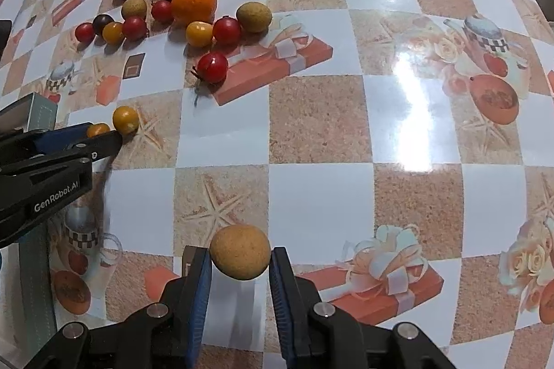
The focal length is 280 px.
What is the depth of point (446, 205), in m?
0.15
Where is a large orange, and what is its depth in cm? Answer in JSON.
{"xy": [195, 2], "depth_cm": 18.5}
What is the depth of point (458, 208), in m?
0.14
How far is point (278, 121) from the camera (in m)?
0.18
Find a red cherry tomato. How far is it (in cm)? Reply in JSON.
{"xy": [211, 68], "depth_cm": 18.4}
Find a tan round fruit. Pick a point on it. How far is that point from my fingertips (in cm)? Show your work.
Where the fingertips would meet: pixel (241, 264), depth ≈ 12.9 cm
Tan round fruit: pixel (239, 248), depth ≈ 11.2 cm
Forward = object depth − fingertip depth = 11.2 − 12.9 = -1.7 cm
Right of the fingertips ≈ -0.1 cm
Down from the fingertips ≈ -1.1 cm
Total distance = √(forward² + right² + down²) = √((-1.7)² + (-0.1)² + (-1.1)²) = 2.0 cm
